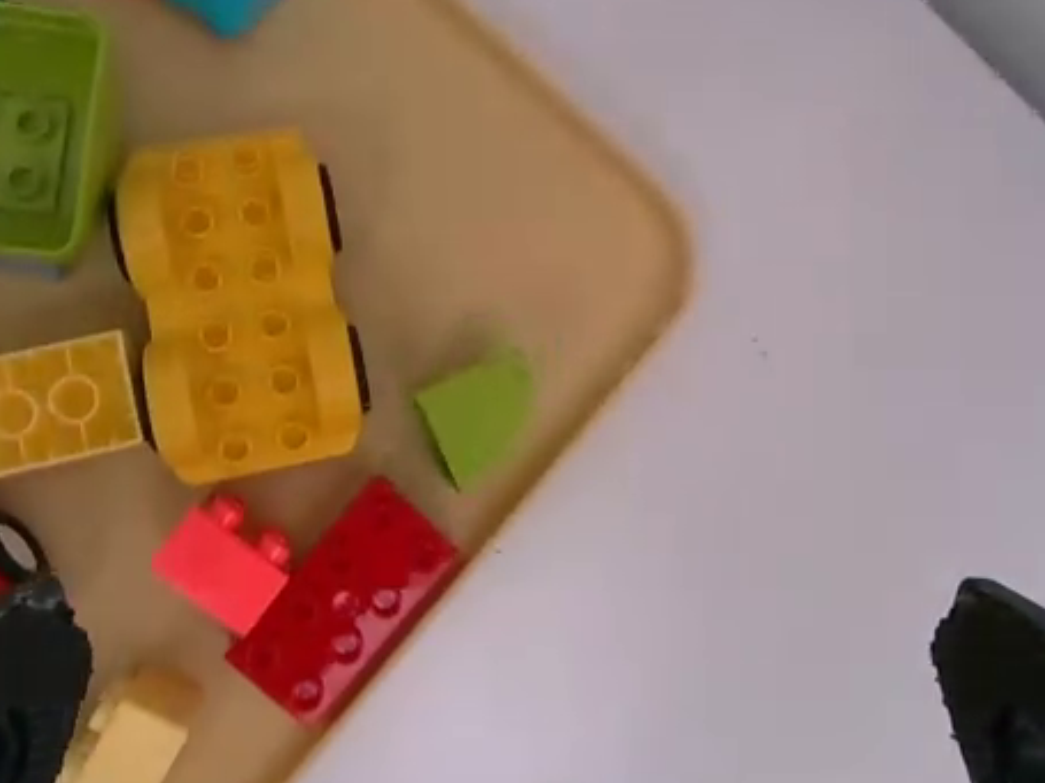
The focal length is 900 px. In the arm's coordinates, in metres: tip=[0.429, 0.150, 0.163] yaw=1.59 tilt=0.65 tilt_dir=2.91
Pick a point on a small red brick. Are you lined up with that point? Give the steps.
Small red brick: at (226, 561)
Going straight down, the gripper lands at: (396, 521)
Offset right in the picture ~ -0.046 m
Offset up in the picture ~ -0.009 m
Picture right, in the arm's axes = (cos(yaw), sin(yaw)) = (cos(1.59), sin(1.59)) = (-0.019, 1.000)
Picture up, in the arm's axes = (-sin(yaw), cos(yaw)) = (-1.000, -0.019)
Move = offset right * picture right + offset up * picture up = -0.046 * (-0.019, 1.000) + (-0.009) * (-1.000, -0.019) = (0.010, -0.046) m
New position = tip + move = (0.429, 0.150) + (0.010, -0.046) = (0.439, 0.104) m
Length of the move = sqrt(0.010**2 + (-0.046)**2) = 0.047 m
Lined up (within 0.02 m)? 0.047 >= 0.02, so no
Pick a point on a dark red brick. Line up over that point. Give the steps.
Dark red brick: at (345, 600)
Going straight down, the gripper lands at: (396, 521)
Offset right in the picture ~ -0.014 m
Offset up in the picture ~ -0.022 m
Picture right, in the arm's axes = (cos(yaw), sin(yaw)) = (cos(1.59), sin(1.59)) = (-0.019, 1.000)
Picture up, in the arm's axes = (-sin(yaw), cos(yaw)) = (-1.000, -0.019)
Move = offset right * picture right + offset up * picture up = -0.014 * (-0.019, 1.000) + (-0.022) * (-1.000, -0.019) = (0.022, -0.014) m
New position = tip + move = (0.429, 0.150) + (0.022, -0.014) = (0.451, 0.136) m
Length of the move = sqrt(0.022**2 + (-0.014)**2) = 0.026 m
Already lined up (within 0.02 m)? 0.026 >= 0.02, so no
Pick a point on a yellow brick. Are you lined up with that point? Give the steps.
Yellow brick: at (40, 409)
Going straight down, the gripper lands at: (396, 521)
Offset right in the picture ~ -0.097 m
Offset up in the picture ~ 0.031 m
Picture right, in the arm's axes = (cos(yaw), sin(yaw)) = (cos(1.59), sin(1.59)) = (-0.019, 1.000)
Picture up, in the arm's axes = (-sin(yaw), cos(yaw)) = (-1.000, -0.019)
Move = offset right * picture right + offset up * picture up = -0.097 * (-0.019, 1.000) + 0.031 * (-1.000, -0.019) = (-0.029, -0.098) m
New position = tip + move = (0.429, 0.150) + (-0.029, -0.098) = (0.400, 0.052) m
Length of the move = sqrt((-0.029)**2 + (-0.098)**2) = 0.102 m
Lined up (within 0.02 m)? 0.102 >= 0.02, so no
